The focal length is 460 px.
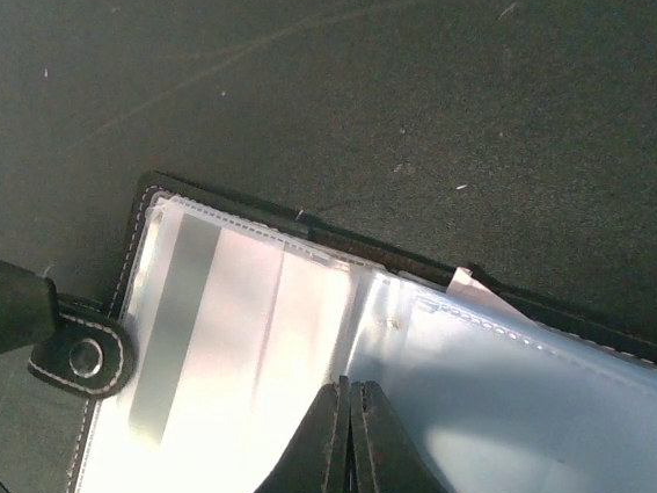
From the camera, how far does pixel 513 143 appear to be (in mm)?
88

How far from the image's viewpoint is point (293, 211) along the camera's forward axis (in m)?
0.11

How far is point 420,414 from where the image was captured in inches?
3.31

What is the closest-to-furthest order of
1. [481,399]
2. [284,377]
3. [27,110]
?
[481,399] → [284,377] → [27,110]

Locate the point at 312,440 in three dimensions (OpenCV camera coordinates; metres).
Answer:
(-0.002, 0.029, 0.067)

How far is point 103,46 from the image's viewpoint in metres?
0.14

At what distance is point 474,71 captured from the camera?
9.2cm

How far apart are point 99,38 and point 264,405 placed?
12.3 centimetres

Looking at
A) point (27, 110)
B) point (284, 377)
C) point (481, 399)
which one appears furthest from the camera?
point (27, 110)

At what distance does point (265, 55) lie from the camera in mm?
115

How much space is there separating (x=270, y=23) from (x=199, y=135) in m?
0.03

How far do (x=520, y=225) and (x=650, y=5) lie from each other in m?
0.04

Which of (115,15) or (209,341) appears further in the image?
(115,15)

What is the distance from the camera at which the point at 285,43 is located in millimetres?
112

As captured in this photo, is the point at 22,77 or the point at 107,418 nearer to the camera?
the point at 107,418

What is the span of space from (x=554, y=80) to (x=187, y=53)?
0.10 meters

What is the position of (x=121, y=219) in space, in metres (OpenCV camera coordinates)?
(-0.061, -0.008, 0.135)

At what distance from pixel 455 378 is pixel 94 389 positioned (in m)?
0.09

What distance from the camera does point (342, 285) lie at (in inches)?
3.77

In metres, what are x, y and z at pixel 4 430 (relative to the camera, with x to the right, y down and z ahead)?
(-0.112, 0.063, 0.157)

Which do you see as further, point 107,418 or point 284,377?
point 107,418

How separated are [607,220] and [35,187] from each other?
0.17m

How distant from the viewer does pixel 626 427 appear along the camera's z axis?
69mm
